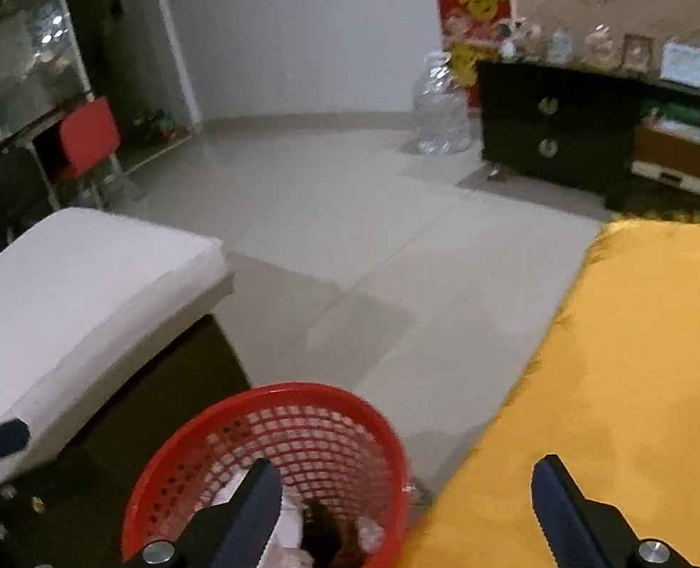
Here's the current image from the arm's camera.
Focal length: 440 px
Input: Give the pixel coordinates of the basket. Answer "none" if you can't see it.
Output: x=296, y=414
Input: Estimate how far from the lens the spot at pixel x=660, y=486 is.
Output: 20 cm
